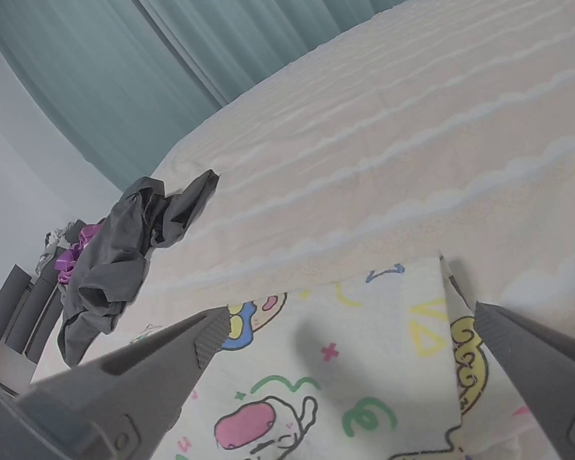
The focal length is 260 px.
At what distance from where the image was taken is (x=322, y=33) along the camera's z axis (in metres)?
1.105

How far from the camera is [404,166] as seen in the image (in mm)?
190

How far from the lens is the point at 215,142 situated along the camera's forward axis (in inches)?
28.20

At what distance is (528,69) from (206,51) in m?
1.599

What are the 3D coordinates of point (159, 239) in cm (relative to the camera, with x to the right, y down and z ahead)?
(-22.5, 2.2, 45.5)

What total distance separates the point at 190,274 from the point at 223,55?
144.3cm

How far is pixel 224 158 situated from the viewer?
53.4cm

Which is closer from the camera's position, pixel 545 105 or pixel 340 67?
pixel 545 105

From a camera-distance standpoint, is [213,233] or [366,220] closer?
[366,220]

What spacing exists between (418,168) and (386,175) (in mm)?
28

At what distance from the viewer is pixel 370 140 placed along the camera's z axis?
0.797ft

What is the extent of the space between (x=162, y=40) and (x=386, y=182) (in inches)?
68.39

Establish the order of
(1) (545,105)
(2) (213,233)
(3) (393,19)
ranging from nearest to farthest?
(1) (545,105) → (2) (213,233) → (3) (393,19)

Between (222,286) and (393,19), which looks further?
(393,19)

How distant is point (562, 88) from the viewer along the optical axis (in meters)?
0.113

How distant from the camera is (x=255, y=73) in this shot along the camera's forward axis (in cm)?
135.2

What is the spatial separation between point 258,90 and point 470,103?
0.934m

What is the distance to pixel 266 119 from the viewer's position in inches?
21.50

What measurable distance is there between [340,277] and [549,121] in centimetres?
18.8

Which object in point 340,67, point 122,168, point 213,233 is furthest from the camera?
point 122,168

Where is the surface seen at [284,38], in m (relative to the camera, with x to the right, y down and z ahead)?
(-0.057, -0.999, 1.162)

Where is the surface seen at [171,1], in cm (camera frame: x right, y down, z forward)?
(-72.1, -119.5, 107.9)

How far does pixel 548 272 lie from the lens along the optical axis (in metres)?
0.085
